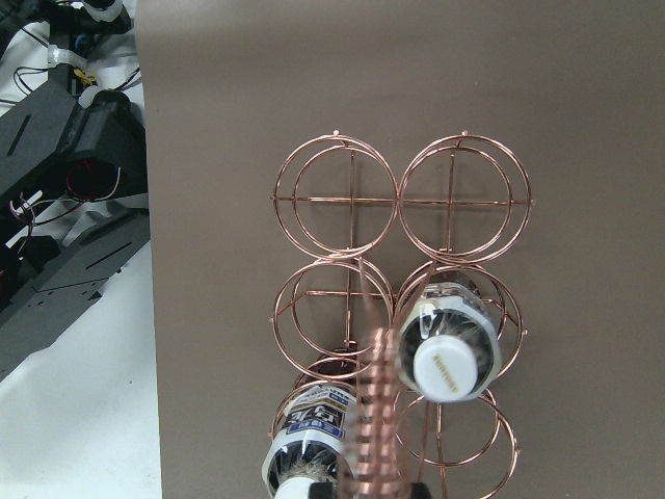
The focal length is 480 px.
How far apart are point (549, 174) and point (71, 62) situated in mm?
523

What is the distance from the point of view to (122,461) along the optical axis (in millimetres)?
602

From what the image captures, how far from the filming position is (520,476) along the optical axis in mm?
444

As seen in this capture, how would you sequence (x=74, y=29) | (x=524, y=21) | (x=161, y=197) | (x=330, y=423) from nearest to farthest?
(x=330, y=423)
(x=524, y=21)
(x=161, y=197)
(x=74, y=29)

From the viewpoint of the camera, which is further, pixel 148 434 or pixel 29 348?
pixel 148 434

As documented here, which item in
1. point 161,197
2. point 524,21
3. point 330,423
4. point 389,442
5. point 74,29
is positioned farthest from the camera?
point 74,29

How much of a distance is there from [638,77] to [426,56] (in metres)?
0.18

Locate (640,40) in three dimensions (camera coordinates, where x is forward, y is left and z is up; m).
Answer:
(0.412, -0.264, 0.182)

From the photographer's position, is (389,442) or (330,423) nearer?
(389,442)

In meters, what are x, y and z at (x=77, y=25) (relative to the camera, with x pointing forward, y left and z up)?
(0.542, 0.288, 0.256)

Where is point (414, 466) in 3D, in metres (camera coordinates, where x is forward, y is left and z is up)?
(0.456, -0.076, -0.202)

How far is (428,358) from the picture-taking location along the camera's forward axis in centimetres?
26.0

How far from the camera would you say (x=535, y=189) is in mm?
429

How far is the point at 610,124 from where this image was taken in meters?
0.42

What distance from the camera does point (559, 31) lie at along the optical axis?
16.50 inches

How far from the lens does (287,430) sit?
304mm

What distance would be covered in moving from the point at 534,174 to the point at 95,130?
1.319 feet

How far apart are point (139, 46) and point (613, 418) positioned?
0.56 m

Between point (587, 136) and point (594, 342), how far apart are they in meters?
0.18

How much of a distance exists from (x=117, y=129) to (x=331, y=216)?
22.7cm

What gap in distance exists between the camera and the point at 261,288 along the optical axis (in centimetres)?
46.4

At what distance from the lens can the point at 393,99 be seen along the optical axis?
43.9cm

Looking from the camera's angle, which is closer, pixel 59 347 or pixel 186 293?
pixel 186 293
